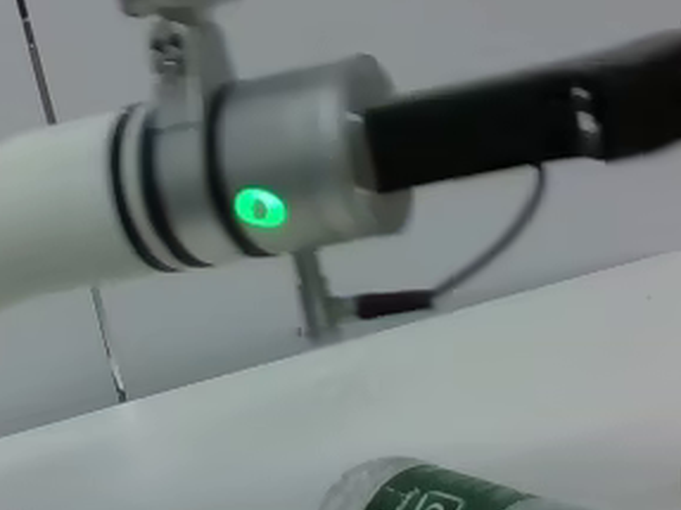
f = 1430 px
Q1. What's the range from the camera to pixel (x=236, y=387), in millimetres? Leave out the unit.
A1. 830

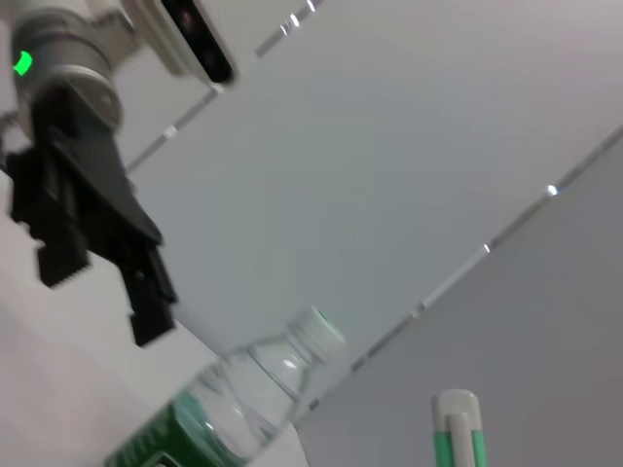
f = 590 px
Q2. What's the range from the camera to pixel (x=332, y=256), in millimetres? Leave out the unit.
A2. 784

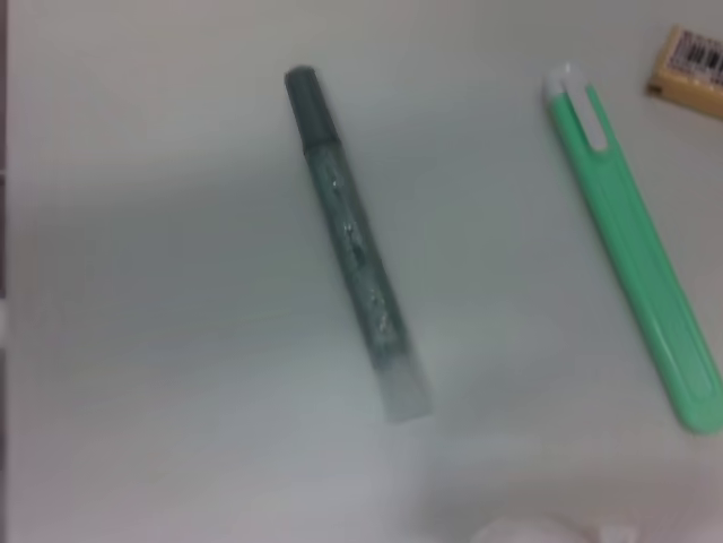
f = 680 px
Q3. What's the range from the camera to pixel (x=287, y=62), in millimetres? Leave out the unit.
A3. 265

